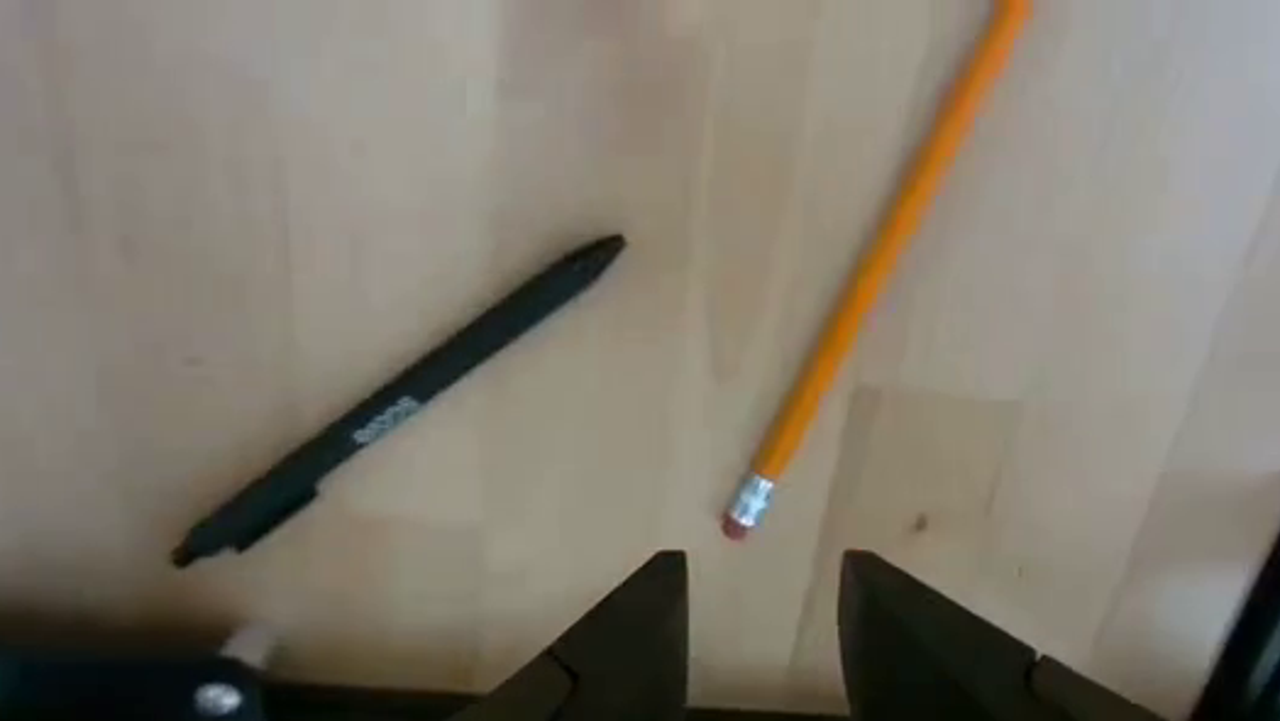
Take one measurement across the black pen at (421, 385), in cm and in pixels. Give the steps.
Actual size ≈ 14.2 cm
Edge pixels: (182, 566), (620, 237)
Apparent size = √((620 - 182)² + (566 - 237)²) = 548 px
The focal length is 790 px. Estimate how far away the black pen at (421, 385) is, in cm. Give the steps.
Depth = focal length × actual size / apparent size = 790 × 14.2 / 548 = 20.5 cm
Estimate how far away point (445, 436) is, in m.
0.203
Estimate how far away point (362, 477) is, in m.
0.206
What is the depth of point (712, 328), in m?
0.198
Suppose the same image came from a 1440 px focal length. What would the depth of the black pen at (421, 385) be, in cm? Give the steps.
Depth = focal length × actual size / apparent size = 1440 × 14.2 / 548 = 37.3 cm
